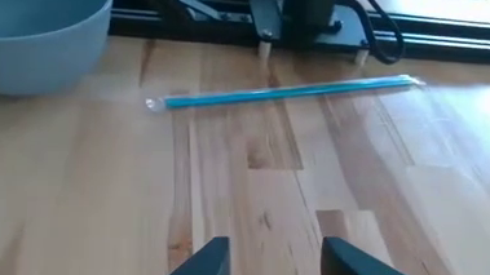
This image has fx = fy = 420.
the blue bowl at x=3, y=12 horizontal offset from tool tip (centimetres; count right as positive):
-21.7
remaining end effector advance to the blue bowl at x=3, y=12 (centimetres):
29.1
